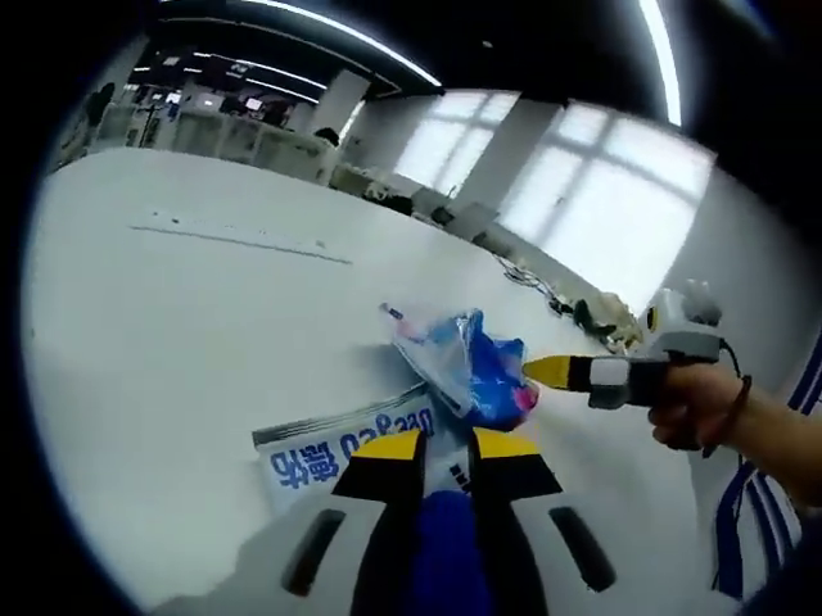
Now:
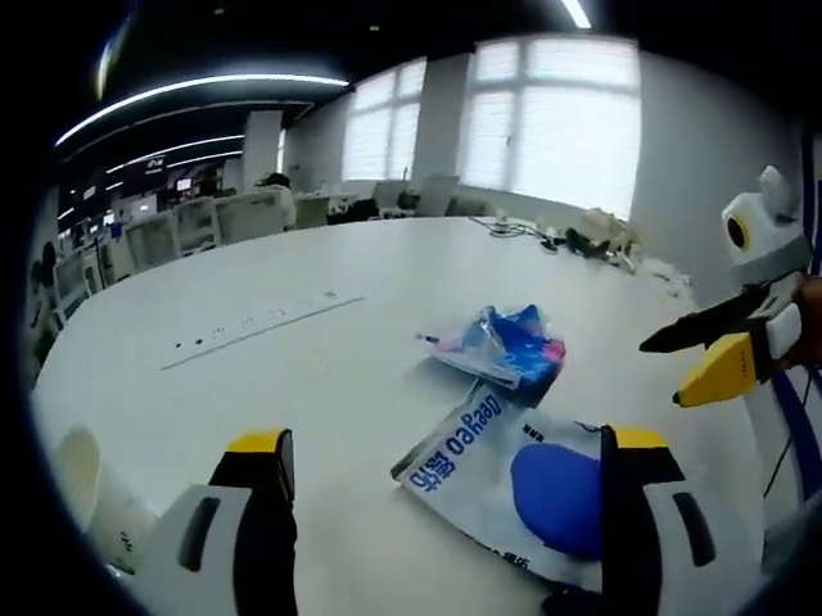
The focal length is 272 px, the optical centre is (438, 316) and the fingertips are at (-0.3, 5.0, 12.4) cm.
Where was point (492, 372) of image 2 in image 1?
[442, 385]
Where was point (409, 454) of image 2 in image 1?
[287, 426]
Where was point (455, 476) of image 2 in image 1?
[330, 484]
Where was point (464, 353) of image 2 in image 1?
[423, 347]
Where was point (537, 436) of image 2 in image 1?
[464, 485]
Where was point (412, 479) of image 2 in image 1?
[274, 459]
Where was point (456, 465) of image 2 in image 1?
[340, 470]
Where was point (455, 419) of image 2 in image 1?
[368, 415]
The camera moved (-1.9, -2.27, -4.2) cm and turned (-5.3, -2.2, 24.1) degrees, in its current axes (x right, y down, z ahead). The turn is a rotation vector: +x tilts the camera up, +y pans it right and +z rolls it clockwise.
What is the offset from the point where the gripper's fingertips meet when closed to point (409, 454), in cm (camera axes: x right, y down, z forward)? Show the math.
Same point in image 1: (287, 426)
Lens distortion: too large to triangulate
Depth ~ 14.4 cm
Right of the camera ~ -1.7 cm
Down from the camera ~ 8.1 cm
From the fingertips = (right, down, depth) - fingertips = (-1.7, 8.1, 14.4) - (-0.3, 5.0, 12.4) = (-1.4, 3.1, 2.0) cm
If I closed now, would that point be between the fingertips? no
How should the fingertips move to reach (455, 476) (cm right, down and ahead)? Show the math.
Same point in image 1: (330, 484)
Lens distortion: too large to triangulate
Depth ~ 13.8 cm
Right of the camera ~ 1.0 cm
Down from the camera ~ 9.3 cm
From the fingertips = (right, down, depth) - fingertips = (1.0, 9.3, 13.8) - (-0.3, 5.0, 12.4) = (1.3, 4.3, 1.4) cm
If I closed now, would that point be between the fingertips? no
